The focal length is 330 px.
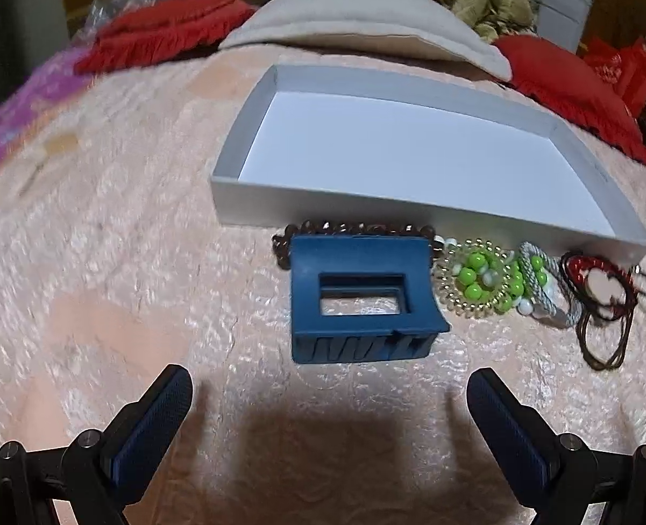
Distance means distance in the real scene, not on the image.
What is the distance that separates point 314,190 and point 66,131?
1.098 ft

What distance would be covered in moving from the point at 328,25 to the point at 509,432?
497 millimetres

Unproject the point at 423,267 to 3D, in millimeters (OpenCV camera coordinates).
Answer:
(45, 2, 144)

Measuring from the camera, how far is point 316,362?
0.444 ft

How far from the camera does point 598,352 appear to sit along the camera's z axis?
143 millimetres

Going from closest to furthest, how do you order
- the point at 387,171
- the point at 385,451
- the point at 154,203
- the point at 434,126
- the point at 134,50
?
the point at 385,451, the point at 154,203, the point at 387,171, the point at 434,126, the point at 134,50

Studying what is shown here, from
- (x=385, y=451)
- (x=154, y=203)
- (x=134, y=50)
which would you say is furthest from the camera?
(x=134, y=50)

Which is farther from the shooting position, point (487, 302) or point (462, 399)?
point (487, 302)

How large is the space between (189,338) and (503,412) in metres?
0.129

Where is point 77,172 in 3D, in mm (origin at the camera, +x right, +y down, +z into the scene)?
(-208, -79, 217)

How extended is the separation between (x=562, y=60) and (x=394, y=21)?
34.6 centimetres

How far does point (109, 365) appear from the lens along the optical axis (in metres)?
0.125

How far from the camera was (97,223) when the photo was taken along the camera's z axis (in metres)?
0.182

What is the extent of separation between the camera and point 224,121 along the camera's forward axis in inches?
10.53

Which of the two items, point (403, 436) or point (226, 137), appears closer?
point (403, 436)

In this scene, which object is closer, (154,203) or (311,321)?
(311,321)

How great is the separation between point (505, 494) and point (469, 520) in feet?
0.068

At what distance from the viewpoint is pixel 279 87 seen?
1.009 ft

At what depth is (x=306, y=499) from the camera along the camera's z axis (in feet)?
0.327

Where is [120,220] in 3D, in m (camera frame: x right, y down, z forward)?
(-0.131, -0.029, 0.185)

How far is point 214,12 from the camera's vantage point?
393 mm

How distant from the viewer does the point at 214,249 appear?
174mm

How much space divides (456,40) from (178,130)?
0.392m
